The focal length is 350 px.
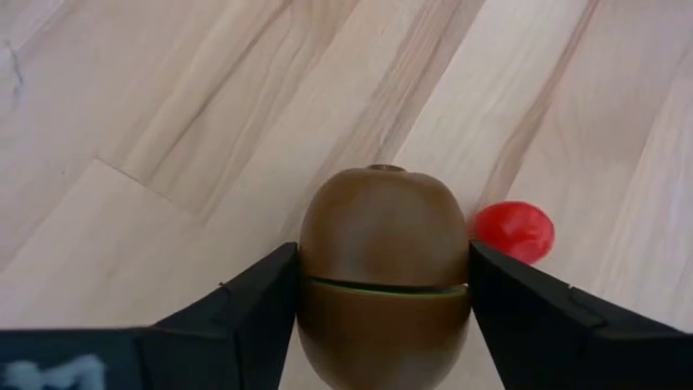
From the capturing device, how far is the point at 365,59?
14.6 cm

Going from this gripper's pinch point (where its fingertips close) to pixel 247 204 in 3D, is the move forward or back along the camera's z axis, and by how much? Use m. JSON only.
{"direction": "forward", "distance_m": 0.020}

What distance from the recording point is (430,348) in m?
0.088

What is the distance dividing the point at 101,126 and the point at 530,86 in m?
0.174

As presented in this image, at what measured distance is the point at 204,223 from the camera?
12.6 centimetres

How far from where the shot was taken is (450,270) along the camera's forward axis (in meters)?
0.092

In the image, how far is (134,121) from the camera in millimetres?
129

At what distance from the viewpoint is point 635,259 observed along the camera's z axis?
5.68 inches

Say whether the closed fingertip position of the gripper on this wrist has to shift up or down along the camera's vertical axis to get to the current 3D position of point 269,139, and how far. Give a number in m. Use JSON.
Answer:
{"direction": "up", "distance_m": 0.041}

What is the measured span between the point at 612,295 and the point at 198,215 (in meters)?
0.165

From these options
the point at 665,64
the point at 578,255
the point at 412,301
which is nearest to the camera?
the point at 412,301

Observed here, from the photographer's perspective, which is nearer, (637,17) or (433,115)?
(433,115)

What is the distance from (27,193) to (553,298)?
16.1 centimetres

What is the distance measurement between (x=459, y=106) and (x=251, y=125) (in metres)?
0.085

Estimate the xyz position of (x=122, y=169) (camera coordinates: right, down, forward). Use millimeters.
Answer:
(-81, -10, 125)

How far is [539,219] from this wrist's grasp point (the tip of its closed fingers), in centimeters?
5.8

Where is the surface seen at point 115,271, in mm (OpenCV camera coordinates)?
(-79, 25, 119)

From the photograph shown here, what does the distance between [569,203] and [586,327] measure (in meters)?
0.104

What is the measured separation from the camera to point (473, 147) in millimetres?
144

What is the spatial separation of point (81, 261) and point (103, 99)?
0.059 metres

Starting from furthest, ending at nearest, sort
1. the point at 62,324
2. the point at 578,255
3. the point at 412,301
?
1. the point at 578,255
2. the point at 62,324
3. the point at 412,301

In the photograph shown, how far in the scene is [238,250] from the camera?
0.125m

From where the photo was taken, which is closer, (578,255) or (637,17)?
(578,255)

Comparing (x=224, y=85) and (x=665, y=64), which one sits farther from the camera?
(x=665, y=64)

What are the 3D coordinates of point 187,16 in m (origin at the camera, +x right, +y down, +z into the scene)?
(-0.064, -0.072, 0.139)

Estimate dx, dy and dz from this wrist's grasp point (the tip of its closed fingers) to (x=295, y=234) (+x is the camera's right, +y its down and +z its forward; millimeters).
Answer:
(-30, -5, 20)

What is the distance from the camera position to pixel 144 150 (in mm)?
128
